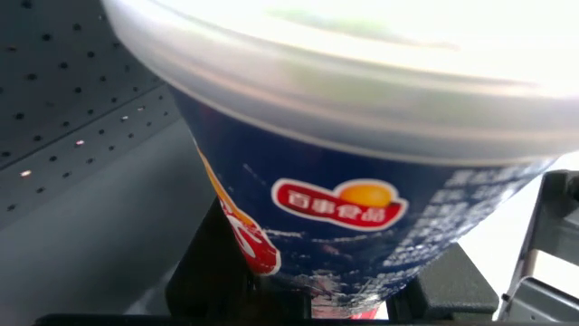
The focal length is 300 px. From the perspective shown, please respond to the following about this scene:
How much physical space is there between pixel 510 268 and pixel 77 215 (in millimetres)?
562

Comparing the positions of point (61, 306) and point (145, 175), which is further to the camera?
point (145, 175)

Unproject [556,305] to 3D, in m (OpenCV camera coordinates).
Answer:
(0.348, 0.175, 0.378)

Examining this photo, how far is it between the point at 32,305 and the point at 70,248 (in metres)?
0.044

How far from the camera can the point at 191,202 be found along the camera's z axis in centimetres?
28.6

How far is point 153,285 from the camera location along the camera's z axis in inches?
9.11

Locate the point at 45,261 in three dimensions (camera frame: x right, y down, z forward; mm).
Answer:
(-191, 72, 230)

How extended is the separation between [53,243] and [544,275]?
56.1cm

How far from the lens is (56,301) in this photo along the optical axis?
0.702 feet

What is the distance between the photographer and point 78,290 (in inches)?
8.70

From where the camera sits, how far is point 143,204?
0.908 ft

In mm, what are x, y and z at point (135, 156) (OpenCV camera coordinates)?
(-161, -14, 310)

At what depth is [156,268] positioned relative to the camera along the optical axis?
0.241 m

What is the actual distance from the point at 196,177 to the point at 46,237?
0.132 meters

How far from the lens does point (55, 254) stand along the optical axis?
9.25 inches

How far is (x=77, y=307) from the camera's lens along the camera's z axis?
0.214 meters

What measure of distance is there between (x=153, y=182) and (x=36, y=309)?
0.129 metres

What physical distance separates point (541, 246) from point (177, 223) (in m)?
0.501

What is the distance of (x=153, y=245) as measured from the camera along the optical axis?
9.93 inches
